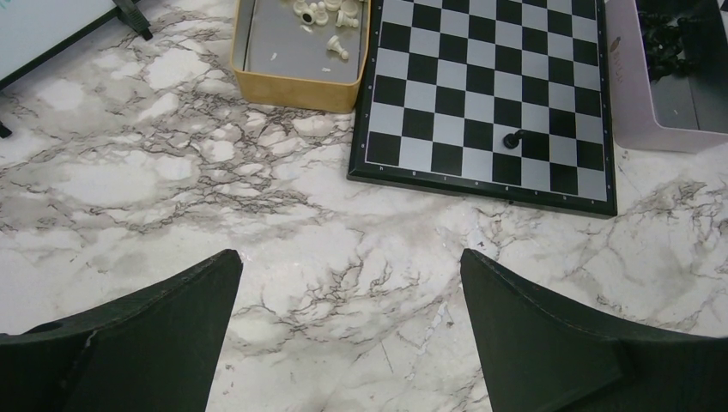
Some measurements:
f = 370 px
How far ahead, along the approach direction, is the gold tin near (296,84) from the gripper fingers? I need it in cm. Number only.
22.0
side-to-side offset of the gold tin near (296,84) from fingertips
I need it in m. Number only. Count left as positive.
0.055
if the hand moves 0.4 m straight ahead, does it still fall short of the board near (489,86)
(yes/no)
No
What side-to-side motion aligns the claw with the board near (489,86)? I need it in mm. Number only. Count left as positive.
-139
